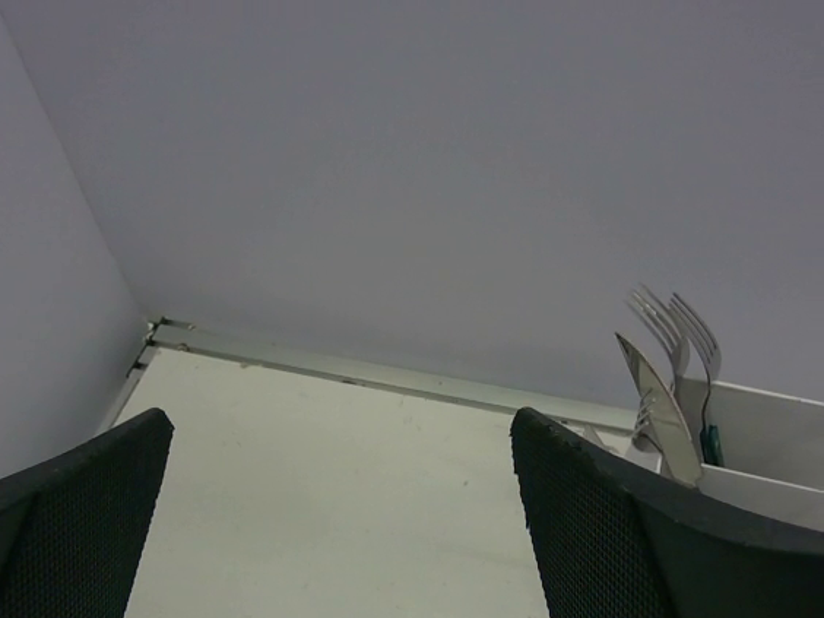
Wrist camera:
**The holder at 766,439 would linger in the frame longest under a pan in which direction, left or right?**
Right

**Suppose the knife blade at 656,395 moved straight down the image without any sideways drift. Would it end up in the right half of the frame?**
Yes

